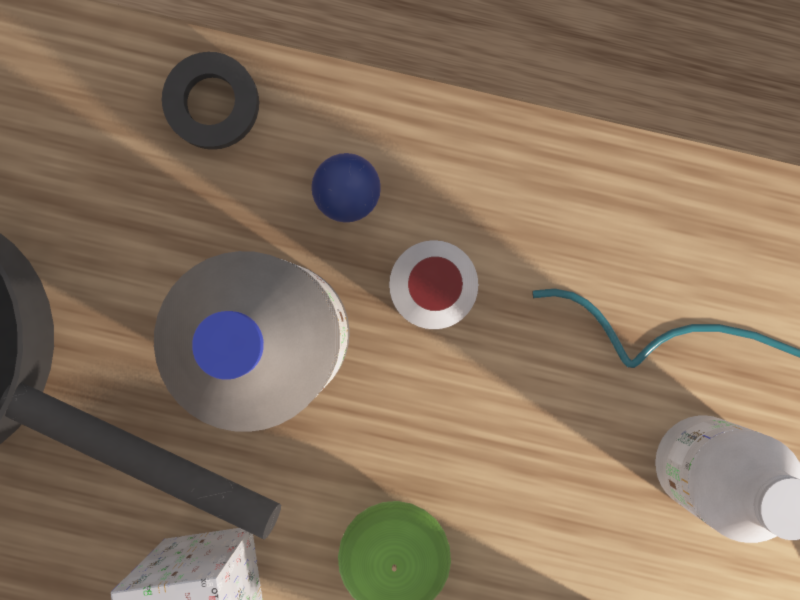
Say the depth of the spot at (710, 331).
The depth is 1.011 m.
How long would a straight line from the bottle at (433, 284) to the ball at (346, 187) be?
About 0.122 m, straight-line.
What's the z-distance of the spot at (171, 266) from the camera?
Approximately 1.015 m.
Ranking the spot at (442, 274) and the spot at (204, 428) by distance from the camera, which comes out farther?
The spot at (204, 428) is further away.
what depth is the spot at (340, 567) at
0.974 m, roughly.
